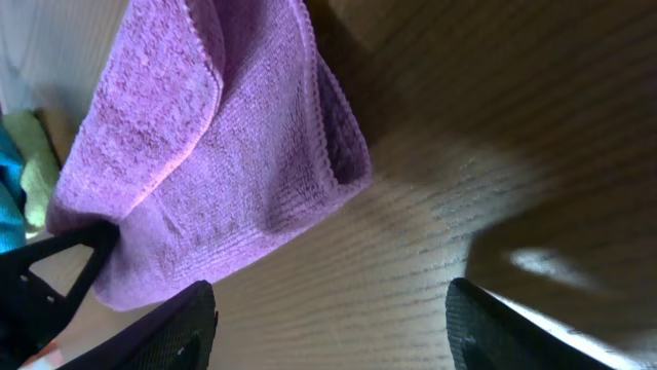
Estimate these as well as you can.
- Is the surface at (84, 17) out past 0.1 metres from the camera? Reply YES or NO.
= YES
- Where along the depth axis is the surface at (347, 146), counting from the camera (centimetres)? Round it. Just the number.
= 10
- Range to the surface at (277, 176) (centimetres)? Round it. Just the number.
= 12
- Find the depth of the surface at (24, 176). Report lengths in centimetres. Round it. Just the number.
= 32
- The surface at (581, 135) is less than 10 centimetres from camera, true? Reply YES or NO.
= YES
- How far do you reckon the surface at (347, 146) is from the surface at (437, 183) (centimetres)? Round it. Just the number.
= 3
